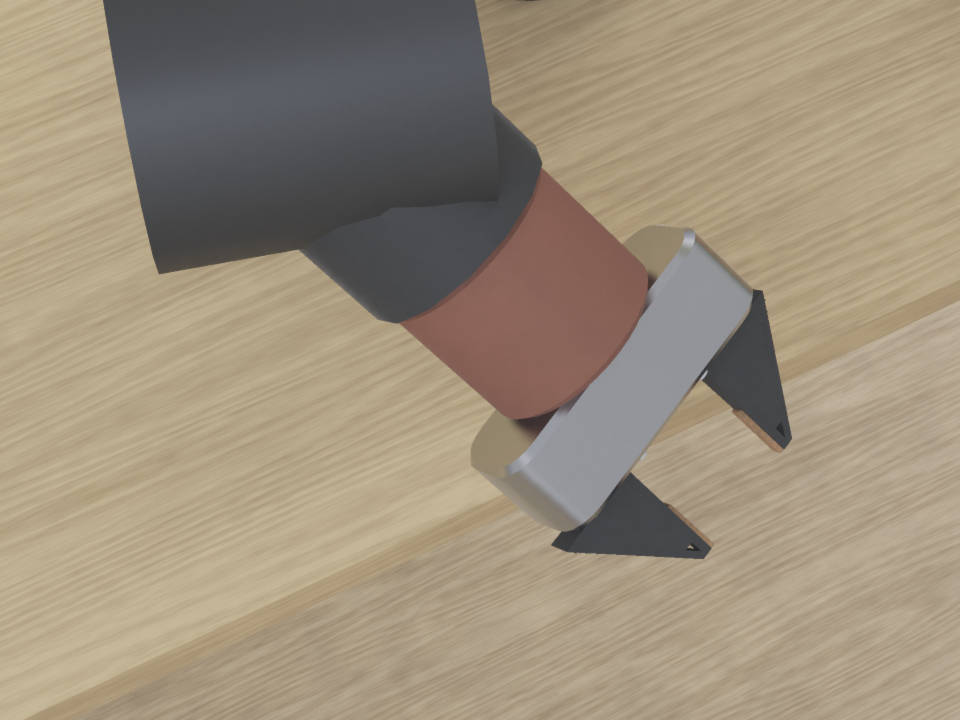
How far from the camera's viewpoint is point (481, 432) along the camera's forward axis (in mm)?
745

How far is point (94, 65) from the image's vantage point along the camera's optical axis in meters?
0.961

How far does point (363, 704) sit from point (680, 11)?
91.3cm

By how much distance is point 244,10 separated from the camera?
64.4 centimetres

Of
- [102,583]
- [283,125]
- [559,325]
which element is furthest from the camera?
[102,583]

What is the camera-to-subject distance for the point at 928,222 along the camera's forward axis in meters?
0.934

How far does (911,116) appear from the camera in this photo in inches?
37.63

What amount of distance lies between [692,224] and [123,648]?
11.51 inches

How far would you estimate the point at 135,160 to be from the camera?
0.640m

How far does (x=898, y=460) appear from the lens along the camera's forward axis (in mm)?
1856

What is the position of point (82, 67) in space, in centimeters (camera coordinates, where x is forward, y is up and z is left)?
(96.1, 12.6, 17.2)

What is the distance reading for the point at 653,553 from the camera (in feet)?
2.465

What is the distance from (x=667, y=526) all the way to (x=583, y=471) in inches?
2.01

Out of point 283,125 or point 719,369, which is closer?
point 283,125

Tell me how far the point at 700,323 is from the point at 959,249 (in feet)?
0.791

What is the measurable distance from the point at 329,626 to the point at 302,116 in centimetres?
118.5

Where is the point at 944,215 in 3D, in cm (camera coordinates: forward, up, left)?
(93.6, 6.1, -19.6)

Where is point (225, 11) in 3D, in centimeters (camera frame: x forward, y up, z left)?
(64.3, 10.1, 7.4)

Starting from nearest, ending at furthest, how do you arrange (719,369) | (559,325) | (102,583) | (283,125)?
(283,125) < (559,325) < (719,369) < (102,583)

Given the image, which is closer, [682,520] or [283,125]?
[283,125]

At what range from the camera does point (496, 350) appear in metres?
0.699

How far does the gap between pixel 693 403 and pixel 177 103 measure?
0.328 meters
